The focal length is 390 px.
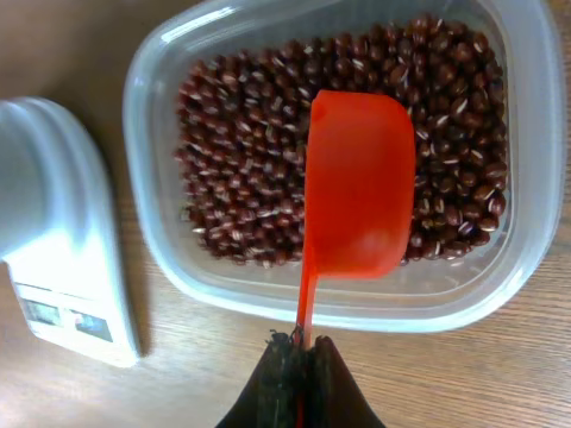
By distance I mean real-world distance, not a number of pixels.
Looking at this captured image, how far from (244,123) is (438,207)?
0.087 meters

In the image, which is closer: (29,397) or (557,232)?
(557,232)

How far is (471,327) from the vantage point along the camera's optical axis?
0.180m

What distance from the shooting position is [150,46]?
0.157 meters

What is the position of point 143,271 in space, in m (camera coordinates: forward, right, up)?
(0.312, -0.112, -0.046)

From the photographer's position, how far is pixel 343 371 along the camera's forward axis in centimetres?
7.3

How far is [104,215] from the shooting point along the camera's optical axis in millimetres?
302

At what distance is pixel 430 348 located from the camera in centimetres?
19.3

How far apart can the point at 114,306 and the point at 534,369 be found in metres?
0.285

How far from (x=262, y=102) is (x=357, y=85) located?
0.040m

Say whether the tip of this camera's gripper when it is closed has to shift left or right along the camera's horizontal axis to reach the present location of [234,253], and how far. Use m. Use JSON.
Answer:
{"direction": "left", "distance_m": 0.028}

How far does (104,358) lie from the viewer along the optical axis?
1.113 ft

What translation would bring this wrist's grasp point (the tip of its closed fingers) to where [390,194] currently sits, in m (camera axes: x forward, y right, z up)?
(0.003, 0.022, 0.040)

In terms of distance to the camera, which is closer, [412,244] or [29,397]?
[412,244]

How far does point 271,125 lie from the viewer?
0.533ft

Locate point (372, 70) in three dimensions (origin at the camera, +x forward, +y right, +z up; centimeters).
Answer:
(14.5, 3.3, 5.4)

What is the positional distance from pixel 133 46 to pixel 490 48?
9.45 inches

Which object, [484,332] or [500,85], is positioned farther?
[484,332]

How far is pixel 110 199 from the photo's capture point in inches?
12.12

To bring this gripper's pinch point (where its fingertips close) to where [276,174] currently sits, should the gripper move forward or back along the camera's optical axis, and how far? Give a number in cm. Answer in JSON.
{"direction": "forward", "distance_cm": 7.0}

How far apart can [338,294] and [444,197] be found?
0.178 feet

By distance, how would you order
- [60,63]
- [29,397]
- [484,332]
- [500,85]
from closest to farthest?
[500,85], [484,332], [60,63], [29,397]

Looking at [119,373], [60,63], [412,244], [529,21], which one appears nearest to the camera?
[529,21]

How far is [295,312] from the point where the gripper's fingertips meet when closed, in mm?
56

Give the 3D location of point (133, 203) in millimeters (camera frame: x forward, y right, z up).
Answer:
(305, -116, 8)

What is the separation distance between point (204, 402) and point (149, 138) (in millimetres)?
219

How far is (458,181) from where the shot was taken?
0.140 m
